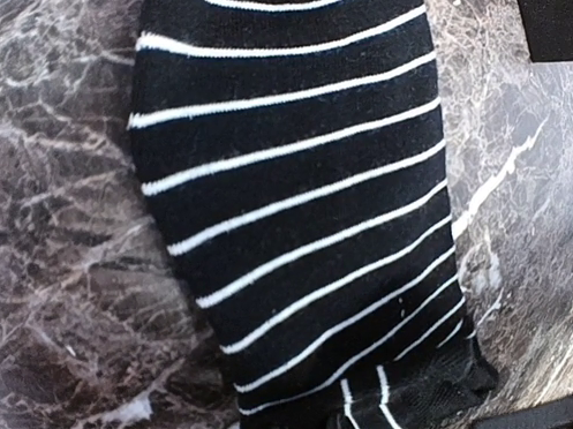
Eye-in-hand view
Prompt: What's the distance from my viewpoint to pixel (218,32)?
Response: Around 6.7 cm.

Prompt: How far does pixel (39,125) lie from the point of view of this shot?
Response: Around 5.9 cm.

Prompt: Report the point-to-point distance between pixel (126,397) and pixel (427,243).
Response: Around 8.5 cm.

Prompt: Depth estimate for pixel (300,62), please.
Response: Around 7.6 cm.

